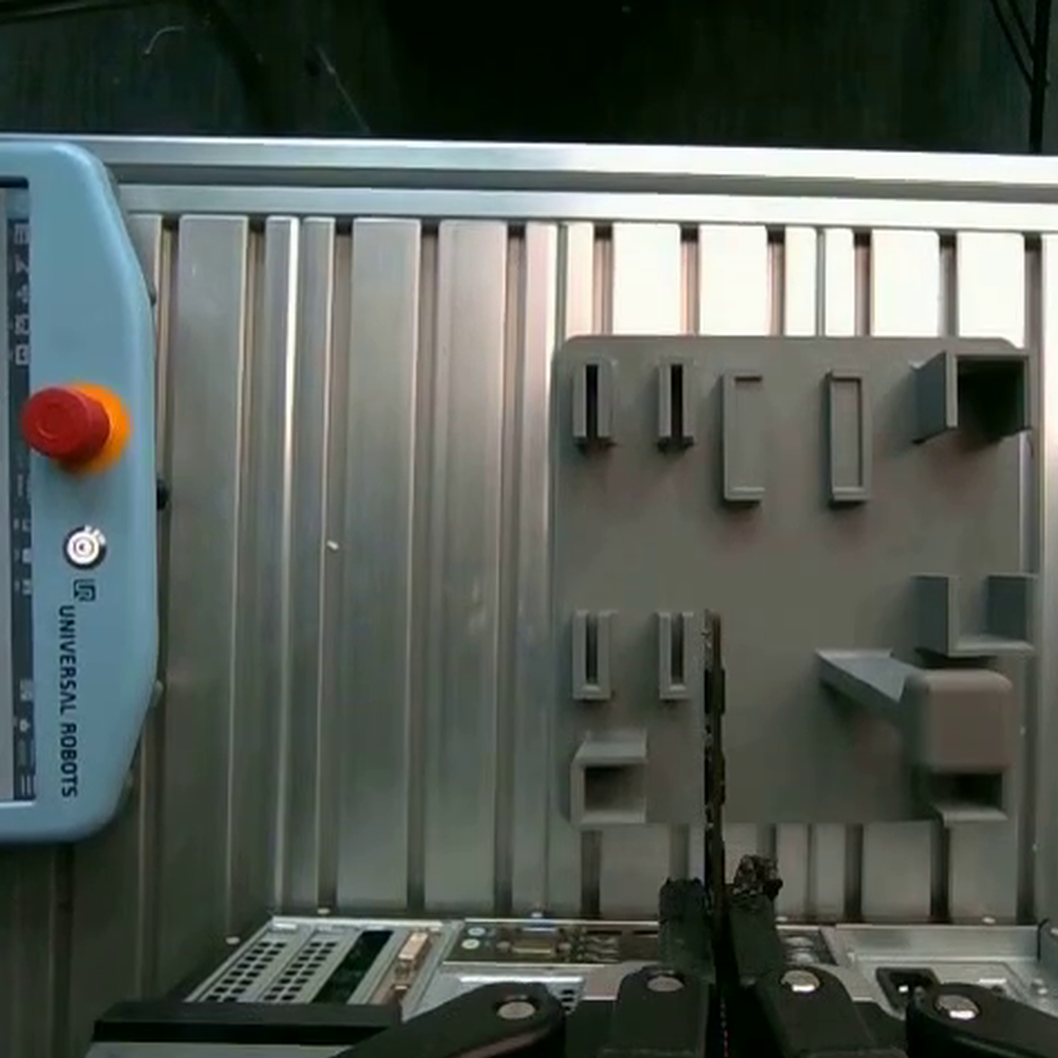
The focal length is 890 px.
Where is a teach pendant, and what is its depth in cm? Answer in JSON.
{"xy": [32, 493], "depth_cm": 36.4}
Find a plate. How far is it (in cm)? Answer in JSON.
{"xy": [790, 584], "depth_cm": 39.5}
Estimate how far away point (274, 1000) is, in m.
0.31
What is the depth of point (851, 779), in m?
0.40
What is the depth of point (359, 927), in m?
0.38
